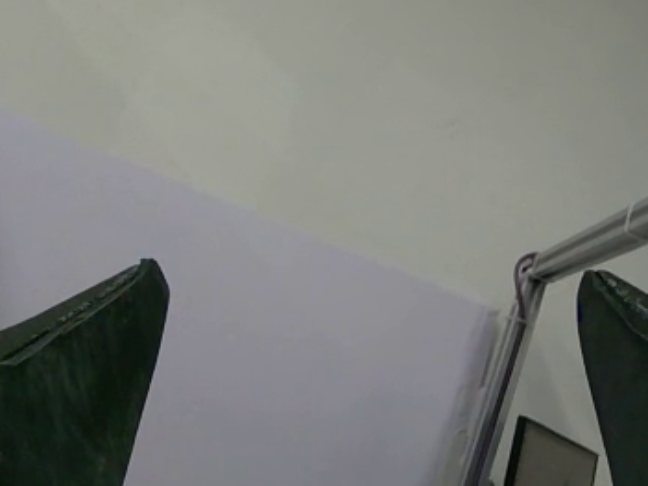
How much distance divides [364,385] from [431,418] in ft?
0.337

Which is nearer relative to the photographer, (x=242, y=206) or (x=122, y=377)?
(x=122, y=377)

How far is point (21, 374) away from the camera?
0.100 metres

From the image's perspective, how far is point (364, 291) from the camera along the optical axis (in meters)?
1.027

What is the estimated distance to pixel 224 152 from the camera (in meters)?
1.067

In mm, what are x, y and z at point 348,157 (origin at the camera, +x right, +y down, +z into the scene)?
(38, -129, 1092)

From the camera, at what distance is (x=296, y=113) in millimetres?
1098

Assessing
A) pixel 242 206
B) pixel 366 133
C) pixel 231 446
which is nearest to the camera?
pixel 231 446

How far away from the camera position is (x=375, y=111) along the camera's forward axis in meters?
1.118

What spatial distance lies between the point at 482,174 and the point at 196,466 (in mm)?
588

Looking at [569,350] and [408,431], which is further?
[569,350]

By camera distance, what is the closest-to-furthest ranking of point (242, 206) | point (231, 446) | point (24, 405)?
point (24, 405) → point (231, 446) → point (242, 206)

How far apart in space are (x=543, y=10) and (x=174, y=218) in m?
0.724

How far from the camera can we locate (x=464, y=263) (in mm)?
1075

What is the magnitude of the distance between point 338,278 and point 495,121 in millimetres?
375

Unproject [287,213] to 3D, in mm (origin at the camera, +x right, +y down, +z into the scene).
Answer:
(-51, -44, 1056)

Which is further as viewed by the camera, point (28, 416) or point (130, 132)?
point (130, 132)

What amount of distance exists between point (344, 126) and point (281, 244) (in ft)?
0.710

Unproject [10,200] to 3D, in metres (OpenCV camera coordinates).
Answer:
(-0.405, -0.057, 0.979)

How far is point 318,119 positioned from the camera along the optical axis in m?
1.101

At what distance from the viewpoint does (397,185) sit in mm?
1092

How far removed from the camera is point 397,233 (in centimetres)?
107.2

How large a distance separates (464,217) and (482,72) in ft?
0.838
